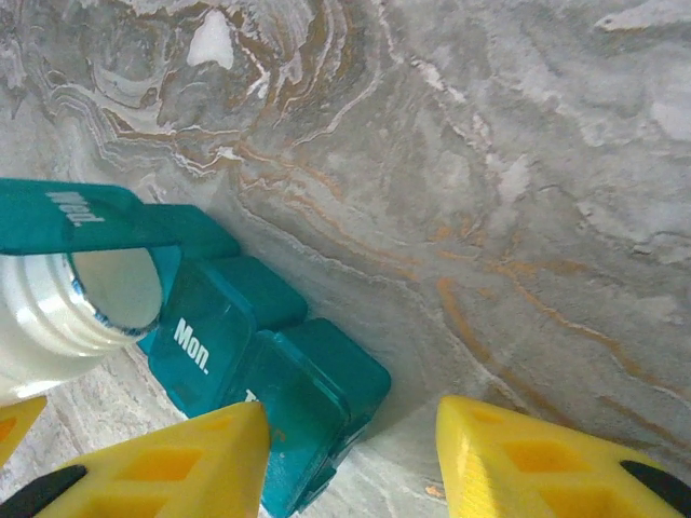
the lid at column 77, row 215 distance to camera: 96 mm
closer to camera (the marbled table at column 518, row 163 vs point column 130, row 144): the marbled table at column 518, row 163
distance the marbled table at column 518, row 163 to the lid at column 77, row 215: 99 mm
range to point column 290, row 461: 93 mm
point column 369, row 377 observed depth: 99 mm
